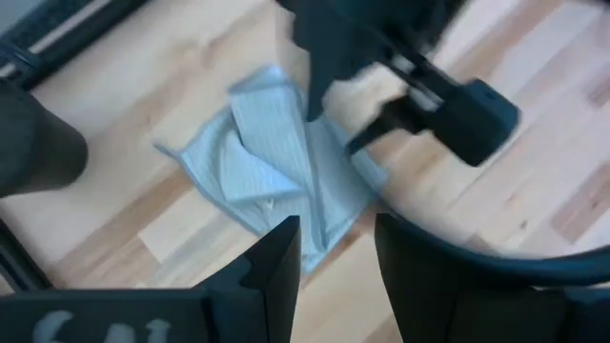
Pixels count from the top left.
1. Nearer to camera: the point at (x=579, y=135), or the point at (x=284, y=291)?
point at (x=284, y=291)
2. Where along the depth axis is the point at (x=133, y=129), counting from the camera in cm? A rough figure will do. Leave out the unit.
37
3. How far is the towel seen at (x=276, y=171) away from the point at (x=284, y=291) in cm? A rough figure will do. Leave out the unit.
30
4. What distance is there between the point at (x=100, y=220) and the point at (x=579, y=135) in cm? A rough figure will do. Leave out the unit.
59
